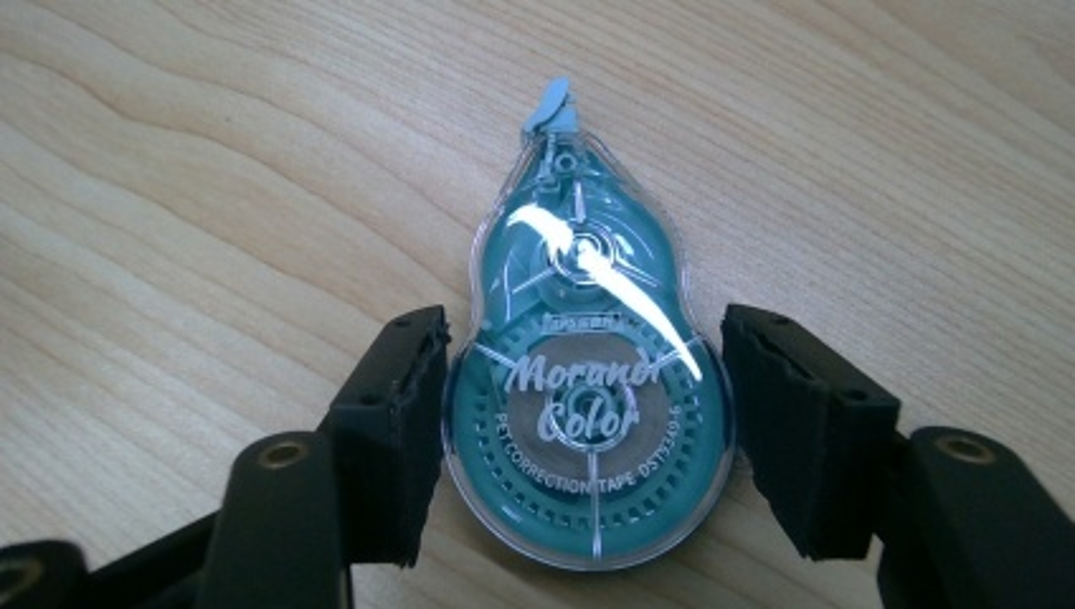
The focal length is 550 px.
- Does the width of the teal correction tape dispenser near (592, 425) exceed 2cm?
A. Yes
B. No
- A.
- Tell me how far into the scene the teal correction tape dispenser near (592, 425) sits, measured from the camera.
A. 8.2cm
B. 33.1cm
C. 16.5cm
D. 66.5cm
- A.
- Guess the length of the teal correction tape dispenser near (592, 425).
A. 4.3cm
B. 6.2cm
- B.
